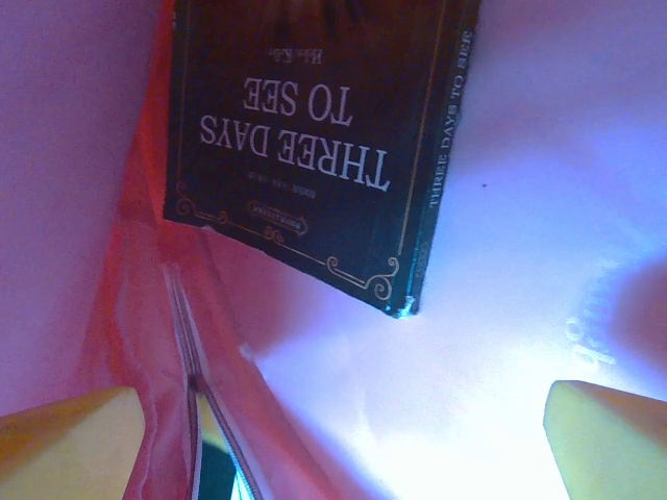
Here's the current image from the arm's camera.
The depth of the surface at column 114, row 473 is 8 centimetres.
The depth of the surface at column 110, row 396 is 8 centimetres.
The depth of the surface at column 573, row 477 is 8 centimetres.
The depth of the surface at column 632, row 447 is 7 centimetres.
